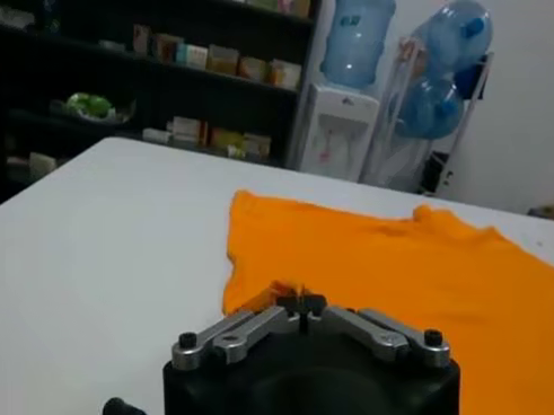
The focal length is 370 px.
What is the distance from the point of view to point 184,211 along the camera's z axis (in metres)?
0.526

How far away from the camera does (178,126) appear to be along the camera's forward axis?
192.1cm

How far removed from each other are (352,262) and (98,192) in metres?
0.368

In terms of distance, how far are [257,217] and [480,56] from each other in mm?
1537

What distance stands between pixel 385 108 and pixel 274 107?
1.930ft

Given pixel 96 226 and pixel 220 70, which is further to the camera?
pixel 220 70

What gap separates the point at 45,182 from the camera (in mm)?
524

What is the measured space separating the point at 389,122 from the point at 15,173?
1959 millimetres

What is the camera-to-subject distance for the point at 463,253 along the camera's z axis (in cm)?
57.8

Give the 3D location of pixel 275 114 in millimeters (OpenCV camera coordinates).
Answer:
(-6, -506, 2026)

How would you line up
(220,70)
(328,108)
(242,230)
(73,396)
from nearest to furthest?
(73,396)
(242,230)
(328,108)
(220,70)

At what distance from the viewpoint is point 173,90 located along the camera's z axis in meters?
1.972

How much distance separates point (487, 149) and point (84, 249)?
227.7cm

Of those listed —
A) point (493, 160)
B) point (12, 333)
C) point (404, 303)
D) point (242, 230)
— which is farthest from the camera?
point (493, 160)

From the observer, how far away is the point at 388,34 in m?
1.892

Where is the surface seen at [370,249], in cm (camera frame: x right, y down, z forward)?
(13.4, 6.1, 53.0)

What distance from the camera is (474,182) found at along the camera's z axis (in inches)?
87.02

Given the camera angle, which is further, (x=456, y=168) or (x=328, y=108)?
(x=456, y=168)

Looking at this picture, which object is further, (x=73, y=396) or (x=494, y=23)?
(x=494, y=23)

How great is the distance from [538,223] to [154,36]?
180.1 cm

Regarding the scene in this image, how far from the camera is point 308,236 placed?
1.724ft

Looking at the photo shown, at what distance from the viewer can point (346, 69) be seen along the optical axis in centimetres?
169.5

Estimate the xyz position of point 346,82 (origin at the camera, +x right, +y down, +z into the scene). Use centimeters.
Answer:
(32.5, -57.8, 172.0)
